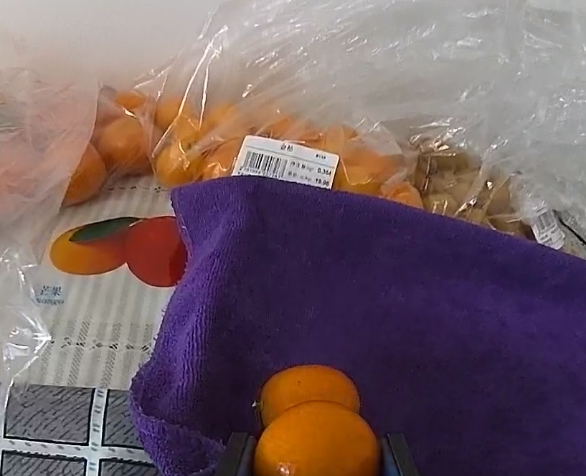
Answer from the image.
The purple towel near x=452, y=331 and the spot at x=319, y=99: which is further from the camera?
The spot at x=319, y=99.
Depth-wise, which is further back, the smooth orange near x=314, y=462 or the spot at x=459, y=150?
The spot at x=459, y=150.
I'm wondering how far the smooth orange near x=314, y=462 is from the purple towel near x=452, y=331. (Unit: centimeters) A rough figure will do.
Roughly 14 centimetres.
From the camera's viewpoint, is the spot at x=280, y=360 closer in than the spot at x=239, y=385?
No.
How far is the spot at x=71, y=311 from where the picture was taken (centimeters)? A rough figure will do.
Roughly 19 centimetres.
